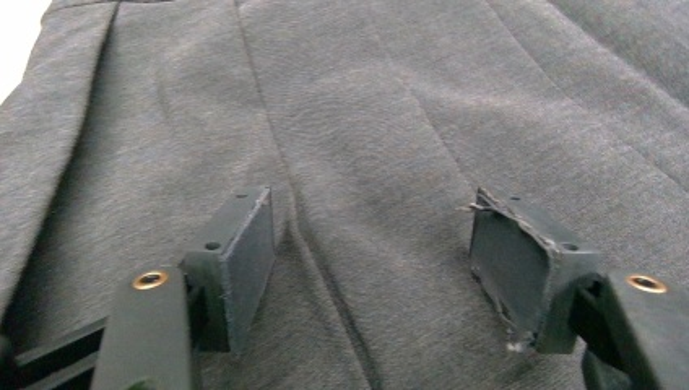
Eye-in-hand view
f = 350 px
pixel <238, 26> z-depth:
16.5 centimetres
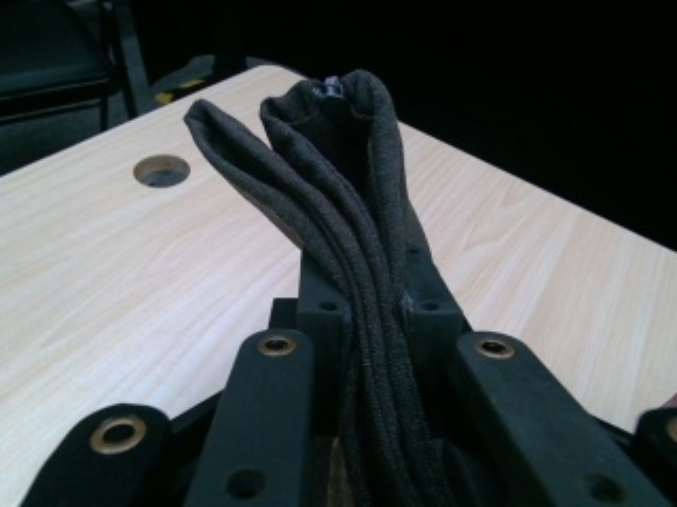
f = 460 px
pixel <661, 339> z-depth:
36.0 centimetres
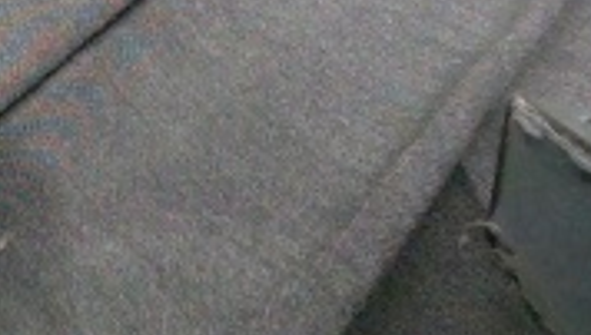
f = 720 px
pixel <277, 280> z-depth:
10.1 centimetres
